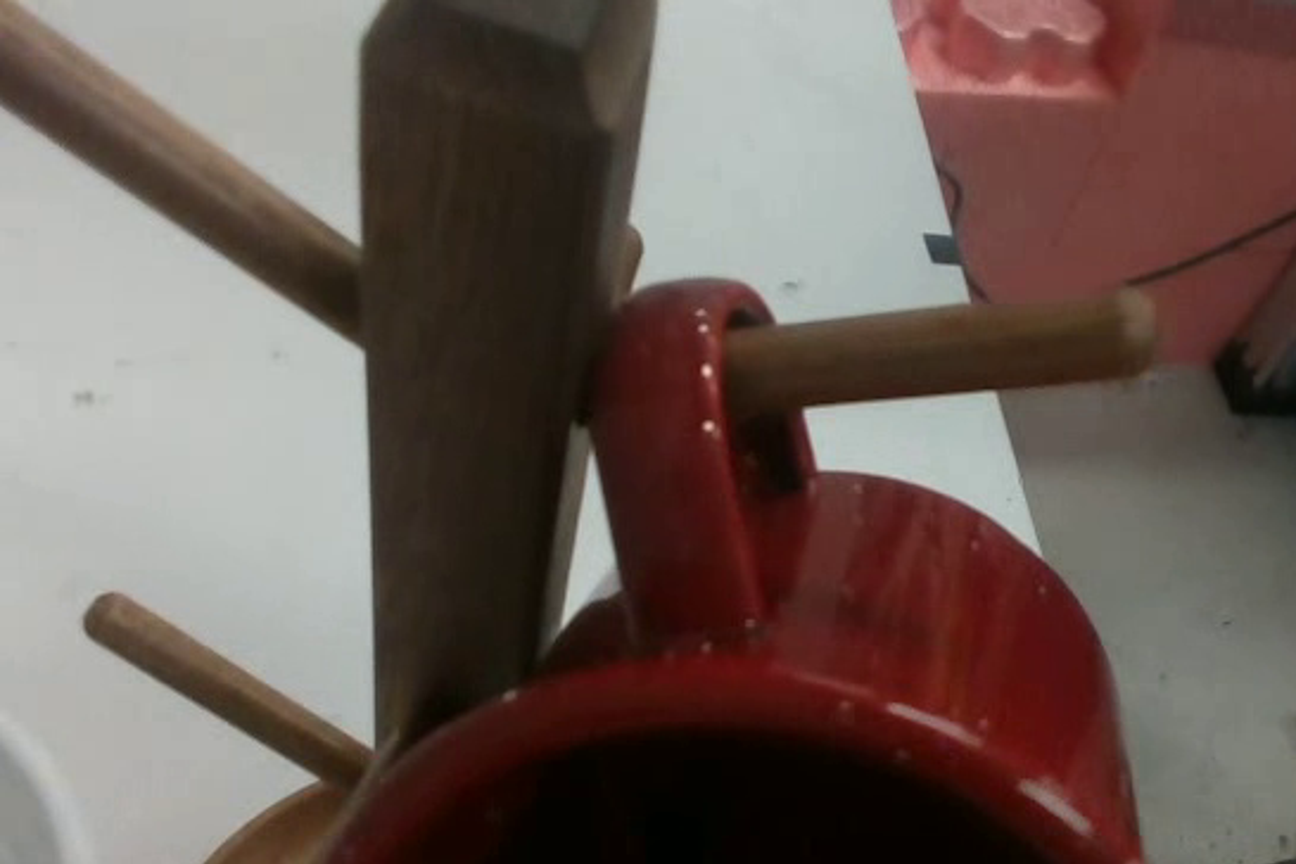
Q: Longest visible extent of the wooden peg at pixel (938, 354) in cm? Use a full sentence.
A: Based on the photo, the length of the wooden peg at pixel (938, 354) is estimated at 4.3cm.
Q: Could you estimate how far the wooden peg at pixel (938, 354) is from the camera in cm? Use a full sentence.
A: From the viewpoint of this photo, the wooden peg at pixel (938, 354) is 14.6cm away.
